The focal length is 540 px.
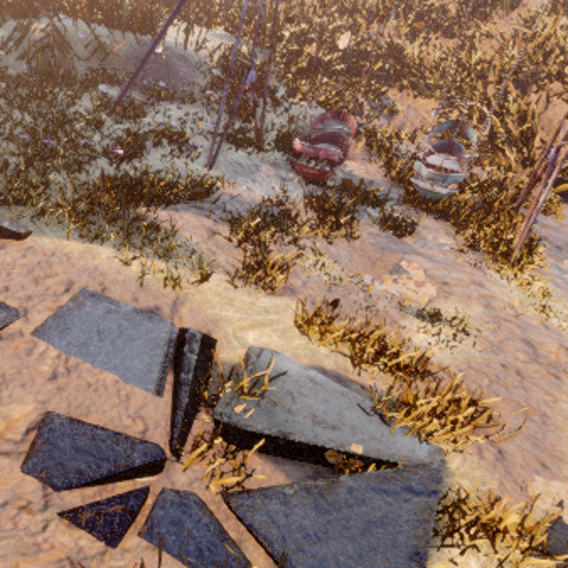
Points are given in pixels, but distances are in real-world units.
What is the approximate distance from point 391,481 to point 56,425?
295 centimetres

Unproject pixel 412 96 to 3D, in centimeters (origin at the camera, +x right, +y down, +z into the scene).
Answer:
(448, -669, 2164)

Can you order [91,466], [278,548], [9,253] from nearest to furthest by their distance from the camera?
[278,548]
[91,466]
[9,253]

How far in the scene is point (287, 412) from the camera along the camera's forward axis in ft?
17.2

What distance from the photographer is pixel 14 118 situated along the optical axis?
11.7 m

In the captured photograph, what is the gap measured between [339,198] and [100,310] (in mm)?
6486

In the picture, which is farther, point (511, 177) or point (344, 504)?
point (511, 177)

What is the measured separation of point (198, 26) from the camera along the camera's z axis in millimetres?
21733

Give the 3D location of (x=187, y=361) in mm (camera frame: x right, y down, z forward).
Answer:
(-1051, 844, 5653)

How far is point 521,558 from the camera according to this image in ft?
15.5

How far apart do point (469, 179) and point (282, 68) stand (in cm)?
869

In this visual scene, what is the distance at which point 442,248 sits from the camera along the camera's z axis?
10992 mm

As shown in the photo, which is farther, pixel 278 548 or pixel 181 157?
pixel 181 157

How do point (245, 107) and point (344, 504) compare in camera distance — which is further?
point (245, 107)

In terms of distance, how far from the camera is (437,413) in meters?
6.20

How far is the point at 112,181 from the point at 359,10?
782 inches

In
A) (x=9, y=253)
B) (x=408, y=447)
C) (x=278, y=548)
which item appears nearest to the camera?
(x=278, y=548)

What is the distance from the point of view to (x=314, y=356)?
660 cm

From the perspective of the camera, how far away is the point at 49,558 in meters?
3.52

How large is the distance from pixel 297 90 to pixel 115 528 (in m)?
16.9

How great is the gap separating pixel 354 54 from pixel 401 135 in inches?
280

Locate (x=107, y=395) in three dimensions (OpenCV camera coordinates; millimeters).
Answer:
(-1804, 1130, 5183)

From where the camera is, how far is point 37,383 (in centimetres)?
509
